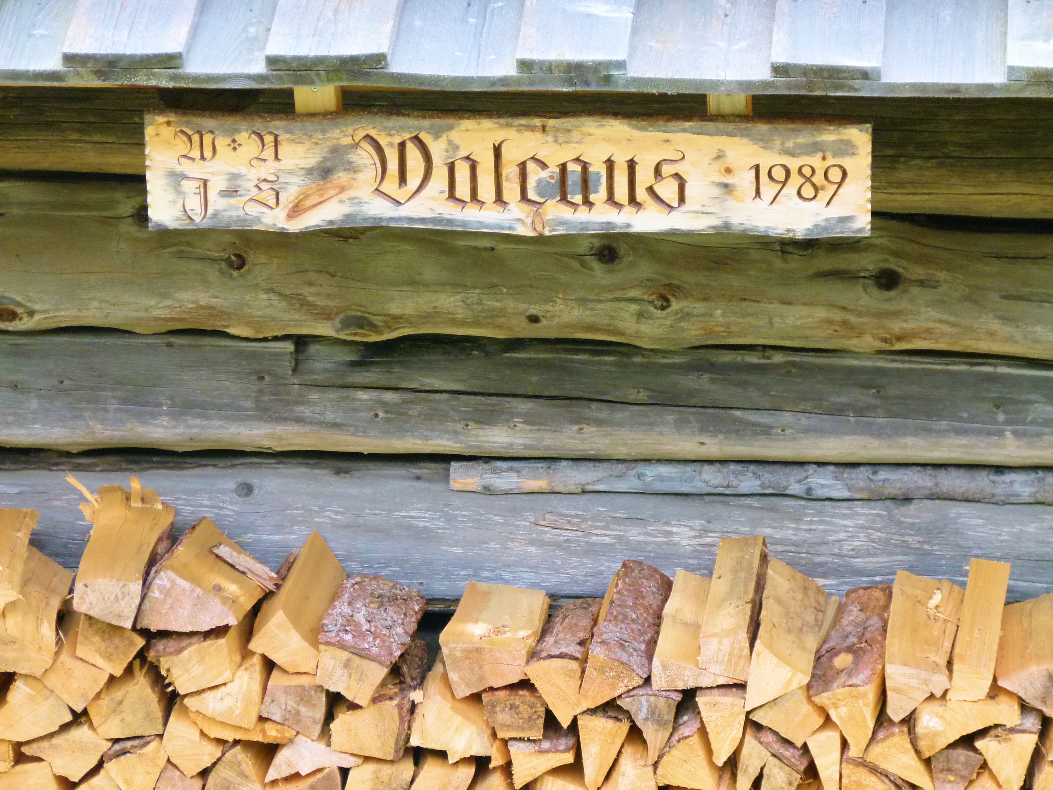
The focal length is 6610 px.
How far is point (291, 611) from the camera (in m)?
9.42
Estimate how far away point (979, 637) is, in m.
9.28
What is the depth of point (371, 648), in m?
9.35
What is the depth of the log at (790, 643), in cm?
933.0
